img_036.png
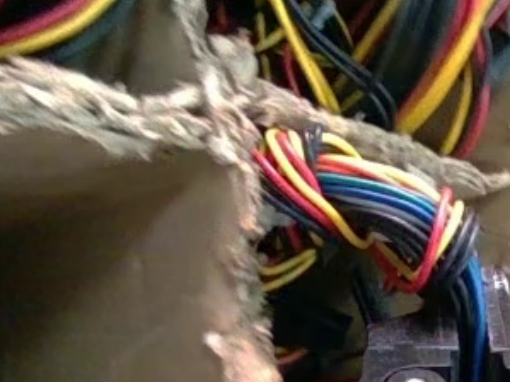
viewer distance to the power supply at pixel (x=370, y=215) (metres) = 0.134
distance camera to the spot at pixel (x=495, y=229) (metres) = 0.194
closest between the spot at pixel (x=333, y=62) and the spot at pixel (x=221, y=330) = spot at pixel (x=221, y=330)
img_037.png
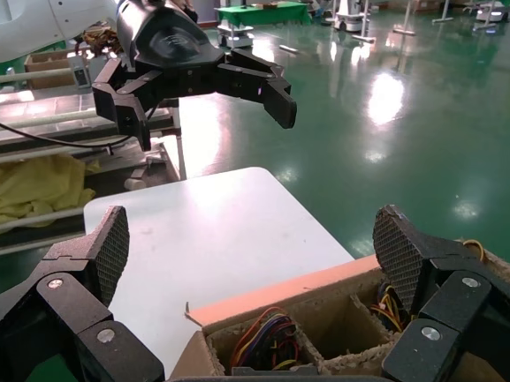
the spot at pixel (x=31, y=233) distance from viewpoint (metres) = 1.392
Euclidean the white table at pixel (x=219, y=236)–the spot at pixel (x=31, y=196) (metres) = 0.825
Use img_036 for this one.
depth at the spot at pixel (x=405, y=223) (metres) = 0.131
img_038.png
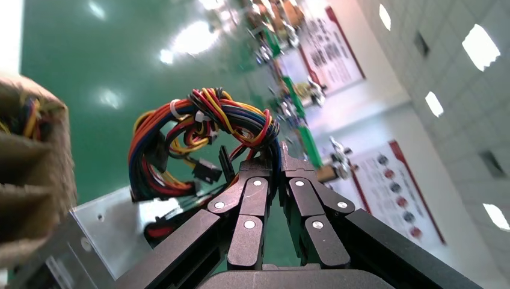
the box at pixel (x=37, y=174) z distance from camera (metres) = 0.432
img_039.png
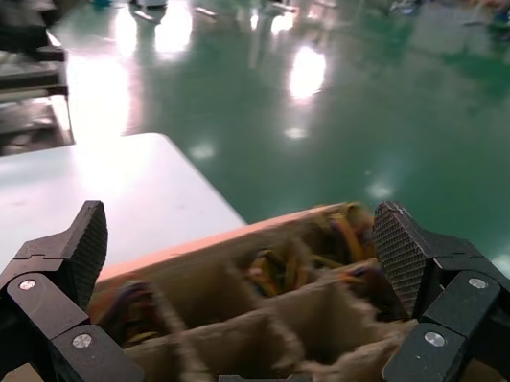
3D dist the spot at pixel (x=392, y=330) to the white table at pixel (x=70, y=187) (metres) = 0.788
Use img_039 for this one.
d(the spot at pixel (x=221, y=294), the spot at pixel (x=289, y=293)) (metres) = 0.081
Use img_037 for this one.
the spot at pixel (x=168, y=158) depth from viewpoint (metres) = 1.746
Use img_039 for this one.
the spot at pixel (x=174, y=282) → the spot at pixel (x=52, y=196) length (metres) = 0.596
